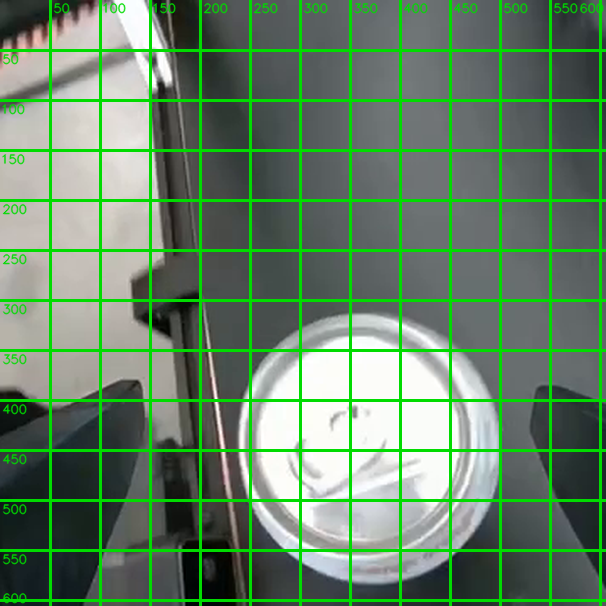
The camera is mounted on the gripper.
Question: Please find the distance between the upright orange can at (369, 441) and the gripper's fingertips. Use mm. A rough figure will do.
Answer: I estimate 23mm.

